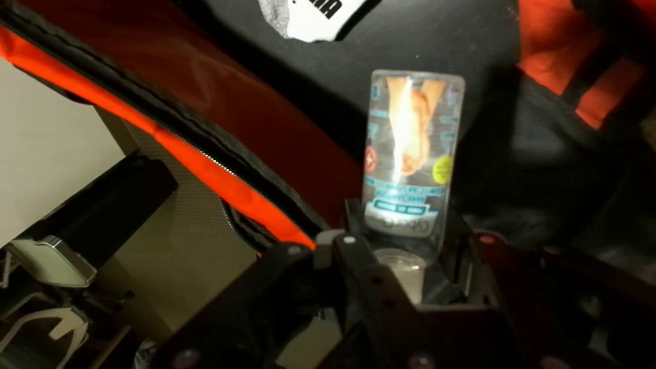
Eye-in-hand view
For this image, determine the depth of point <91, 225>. Around 1382mm.
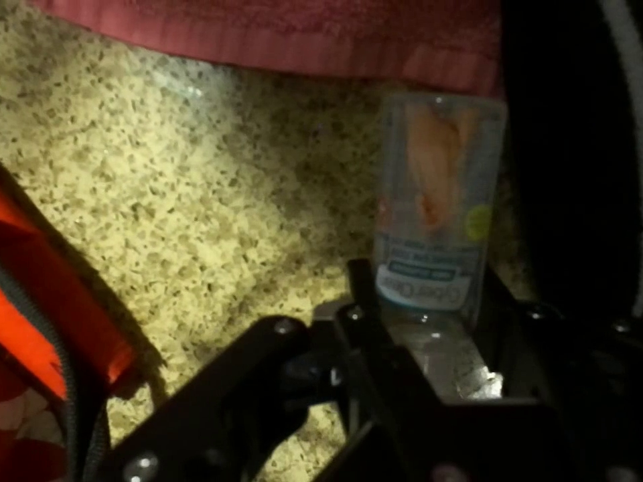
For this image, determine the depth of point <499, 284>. Around 145mm.
